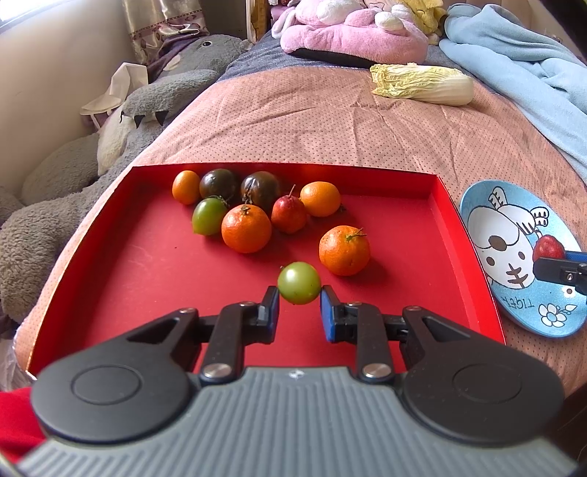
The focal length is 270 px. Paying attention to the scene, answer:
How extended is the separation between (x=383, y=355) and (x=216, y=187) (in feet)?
0.686

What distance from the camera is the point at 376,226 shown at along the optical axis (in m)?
0.245

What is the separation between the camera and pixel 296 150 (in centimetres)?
32.5

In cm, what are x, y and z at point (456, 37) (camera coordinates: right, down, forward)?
(63.6, -75.5, 75.7)

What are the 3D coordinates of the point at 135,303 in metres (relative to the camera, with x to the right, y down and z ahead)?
(-0.131, 0.062, 0.186)

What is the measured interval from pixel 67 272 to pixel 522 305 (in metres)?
0.408

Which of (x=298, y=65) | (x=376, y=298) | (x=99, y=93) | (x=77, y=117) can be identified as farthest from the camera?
(x=99, y=93)

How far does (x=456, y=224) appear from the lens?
0.216 metres

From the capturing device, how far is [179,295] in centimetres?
19.4

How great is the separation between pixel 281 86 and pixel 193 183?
287mm

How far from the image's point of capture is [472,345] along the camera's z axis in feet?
0.197

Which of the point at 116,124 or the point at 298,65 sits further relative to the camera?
the point at 116,124

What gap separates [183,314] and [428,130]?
411 millimetres

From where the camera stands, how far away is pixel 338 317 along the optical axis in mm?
107

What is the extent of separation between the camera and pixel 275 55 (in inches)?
24.22

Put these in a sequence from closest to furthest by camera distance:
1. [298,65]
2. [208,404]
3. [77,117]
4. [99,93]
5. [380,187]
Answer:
[208,404], [380,187], [298,65], [77,117], [99,93]

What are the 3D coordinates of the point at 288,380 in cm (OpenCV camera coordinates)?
(-0.2, 3.6, 5.5)

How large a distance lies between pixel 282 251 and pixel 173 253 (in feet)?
0.315

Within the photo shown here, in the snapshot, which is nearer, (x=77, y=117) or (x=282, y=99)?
(x=282, y=99)

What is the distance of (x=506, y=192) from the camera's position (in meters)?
0.264

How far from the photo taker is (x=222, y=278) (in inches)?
8.15

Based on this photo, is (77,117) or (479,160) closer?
(479,160)

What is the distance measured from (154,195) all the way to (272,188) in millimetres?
139
